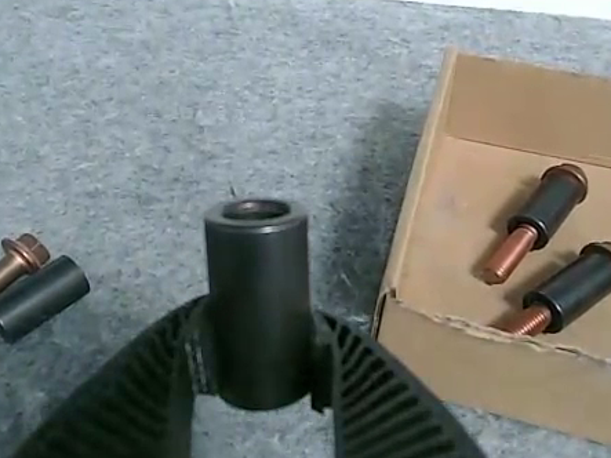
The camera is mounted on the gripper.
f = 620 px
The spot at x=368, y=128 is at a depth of 12.8 inches.
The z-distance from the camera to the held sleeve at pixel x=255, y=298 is 4.5 inches.
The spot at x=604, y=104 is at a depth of 11.2 inches.
